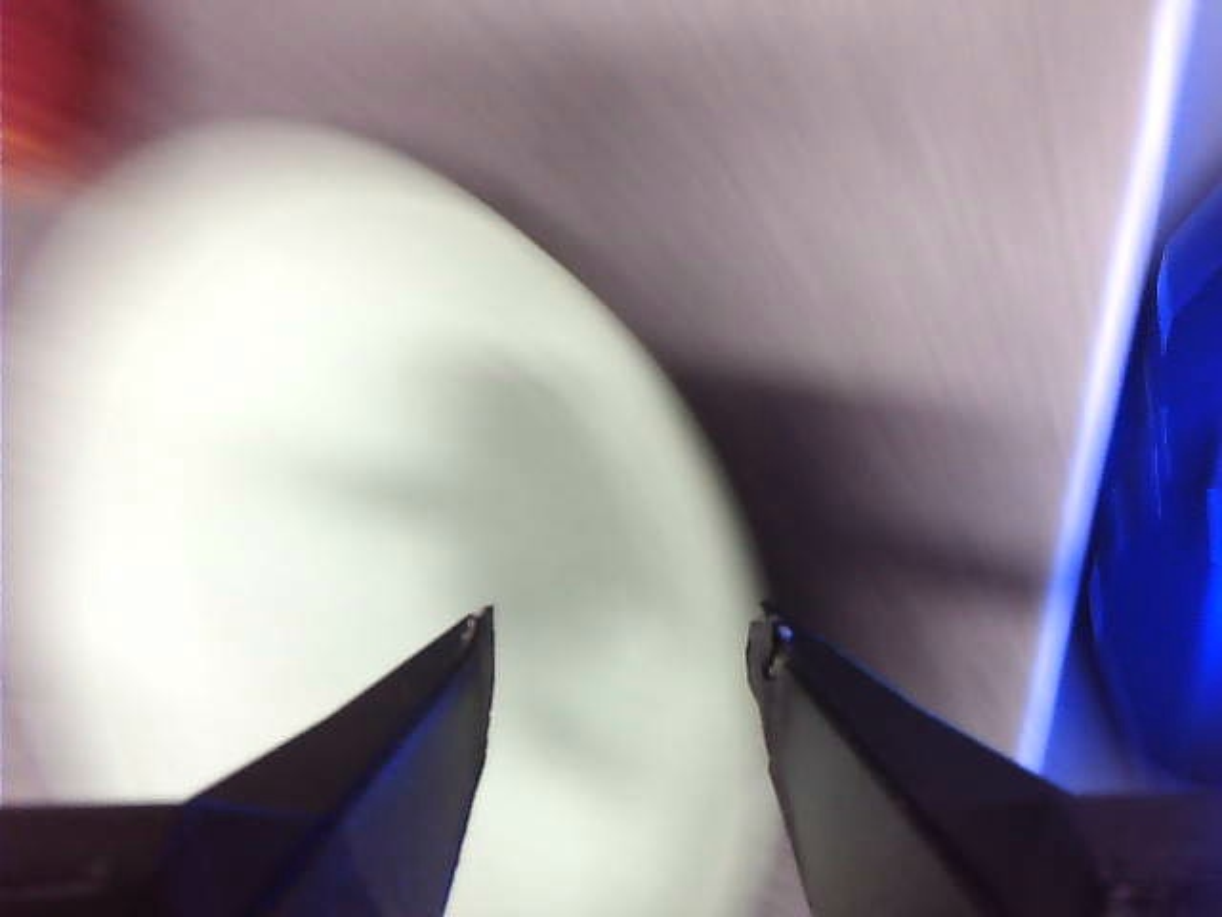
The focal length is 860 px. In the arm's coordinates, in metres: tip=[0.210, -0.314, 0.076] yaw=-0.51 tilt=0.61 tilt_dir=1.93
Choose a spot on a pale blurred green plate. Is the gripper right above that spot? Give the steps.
Pale blurred green plate: at (346, 480)
Going straight down, the gripper lands at: (624, 635)
Gap right in the picture ≈ -0.104 m
Gap up in the picture ≈ 0.023 m
Picture right, in the arm's axes = (cos(yaw), sin(yaw)) = (cos(-0.51), sin(-0.51)) = (0.873, -0.488)
Picture up, in the arm's axes = (-sin(yaw), cos(yaw)) = (0.488, 0.873)
Move = gap right × picture right + gap up × picture up = -0.104 × (0.873, -0.488) + 0.023 × (0.488, 0.873) = (-0.080, 0.071) m
Goal = tip + move = (0.210, -0.314) + (-0.080, 0.071) = (0.130, -0.243) m
Length of the move = √((-0.080)² + 0.071²) = 0.107 m
Lined up (within 0.02 m)? 0.107 ≥ 0.02, so no
